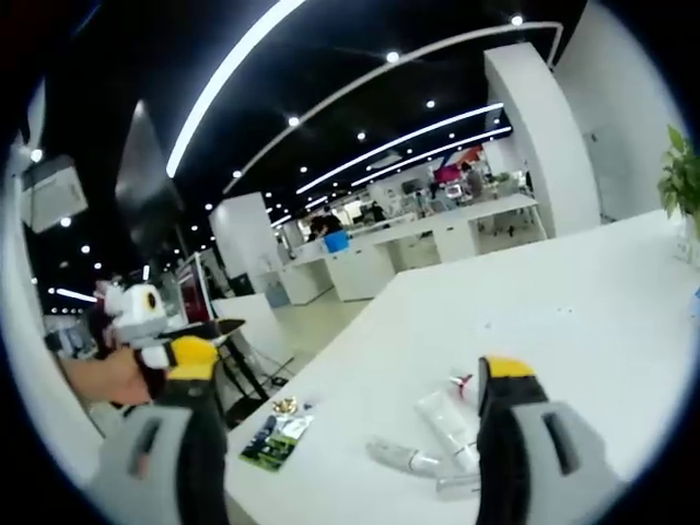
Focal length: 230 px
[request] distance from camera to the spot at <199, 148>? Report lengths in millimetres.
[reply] roughly 2419 mm
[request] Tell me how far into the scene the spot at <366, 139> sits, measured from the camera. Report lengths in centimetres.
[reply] roughly 436.1 cm
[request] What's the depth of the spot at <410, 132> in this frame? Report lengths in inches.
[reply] roughly 170.2 in
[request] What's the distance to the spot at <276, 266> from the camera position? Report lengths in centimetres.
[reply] roughly 403.5 cm
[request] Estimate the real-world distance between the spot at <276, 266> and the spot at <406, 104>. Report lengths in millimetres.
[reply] roughly 3734 mm
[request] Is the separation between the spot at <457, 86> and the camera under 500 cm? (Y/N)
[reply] Y
